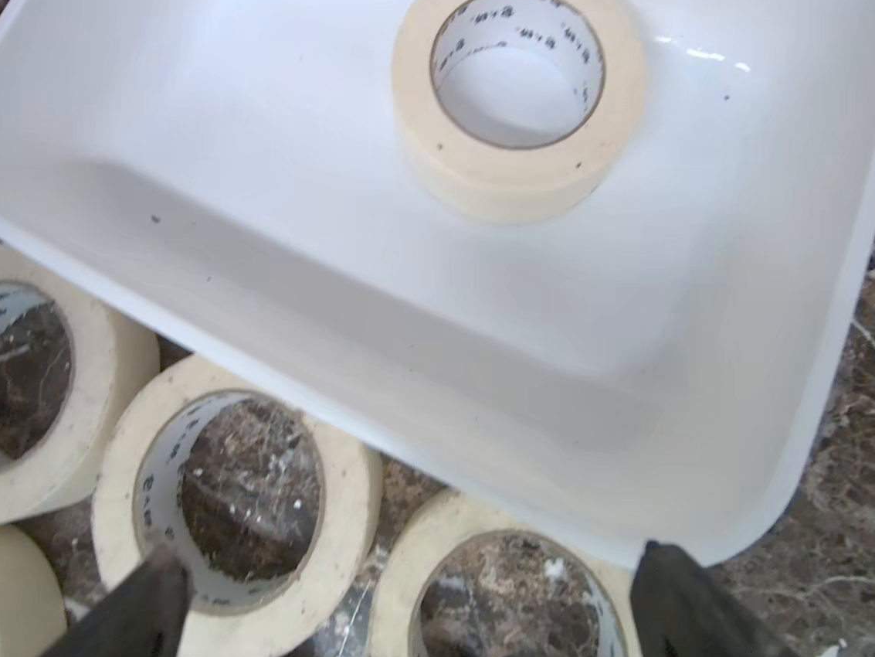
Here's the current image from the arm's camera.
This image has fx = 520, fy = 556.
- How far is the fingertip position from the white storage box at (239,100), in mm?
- approx. 260 millimeters
